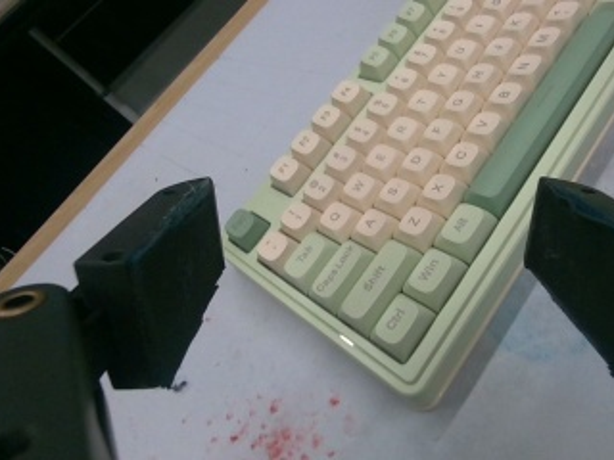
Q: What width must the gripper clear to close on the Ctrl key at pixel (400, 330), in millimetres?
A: Something like 16 mm.
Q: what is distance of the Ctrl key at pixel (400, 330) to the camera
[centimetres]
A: Estimated at 15.8 cm.
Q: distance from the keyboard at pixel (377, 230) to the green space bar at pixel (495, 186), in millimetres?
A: 53 mm or so.
